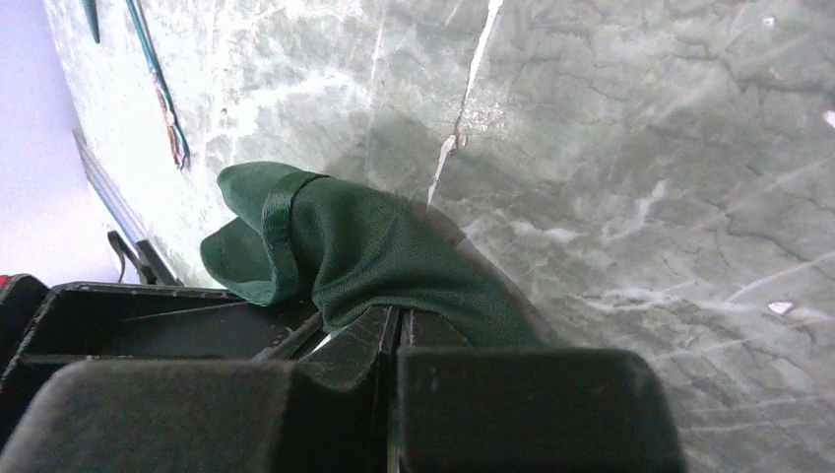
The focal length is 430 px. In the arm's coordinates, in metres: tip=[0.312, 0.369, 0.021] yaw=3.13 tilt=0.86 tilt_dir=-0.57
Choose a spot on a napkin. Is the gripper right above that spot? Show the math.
Napkin: at (384, 247)
Spot straight below the gripper: (424, 279)
Gap right in the image ≈ 0.008 m, ignoring height (the point only appears left of the landing spot because of the viewpoint)
Gap up in the image ≈ 0.026 m
Image right, in the arm's axes = (cos(yaw), sin(yaw)) = (cos(3.13), sin(3.13)) = (-1.000, 0.012)
Image up, in the arm's axes = (-sin(yaw), cos(yaw)) = (-0.012, -1.000)
Move = gap right × image right + gap up × image up = 0.008 × (-1.000, 0.012) + 0.026 × (-0.012, -1.000) = (-0.008, -0.026) m
New position = tip + move = (0.312, 0.369) + (-0.008, -0.026) = (0.304, 0.343) m
Distance to move = √((-0.008)² + (-0.026)²) = 0.027 m
Lined up (within 0.02 m)? 0.027 ≥ 0.02, so no
